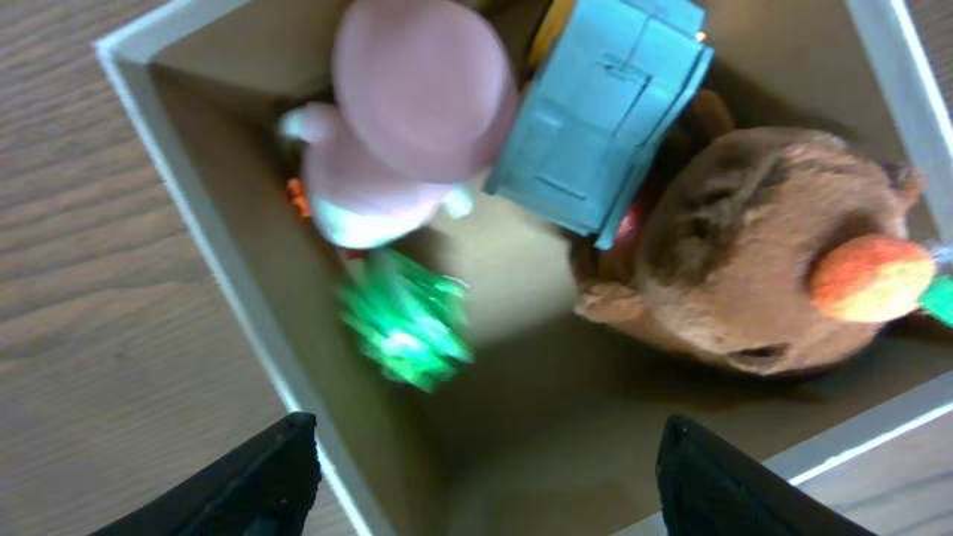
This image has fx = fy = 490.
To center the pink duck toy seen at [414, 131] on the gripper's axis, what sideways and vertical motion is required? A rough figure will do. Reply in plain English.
0.02 metres to the left and 0.05 metres up, then it's aligned.

